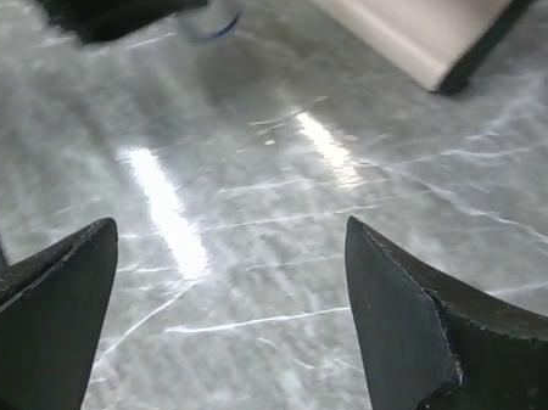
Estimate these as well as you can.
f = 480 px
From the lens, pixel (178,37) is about 42 centimetres away.
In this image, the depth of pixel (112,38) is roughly 29 centimetres.
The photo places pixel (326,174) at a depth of 38 centimetres.
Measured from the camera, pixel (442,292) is 9 centimetres away.
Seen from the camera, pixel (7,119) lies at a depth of 44 centimetres.
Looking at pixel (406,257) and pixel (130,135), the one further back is pixel (130,135).
